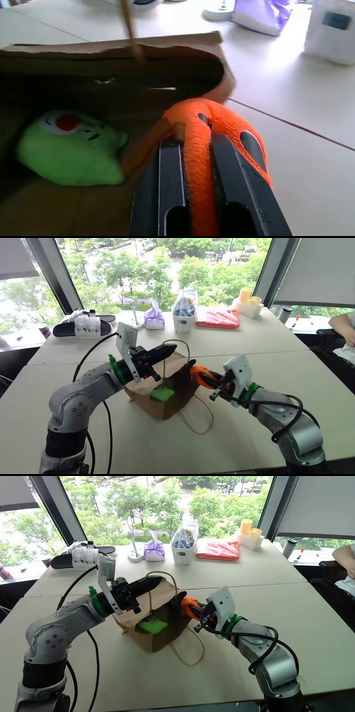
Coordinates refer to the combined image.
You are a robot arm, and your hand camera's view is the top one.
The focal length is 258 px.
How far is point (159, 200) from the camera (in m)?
0.062
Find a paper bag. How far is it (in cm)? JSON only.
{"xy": [2, 215], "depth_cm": 19.0}
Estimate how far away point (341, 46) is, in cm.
35.6
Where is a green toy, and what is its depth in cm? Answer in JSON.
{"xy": [69, 148], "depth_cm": 20.8}
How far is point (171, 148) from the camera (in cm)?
7.9
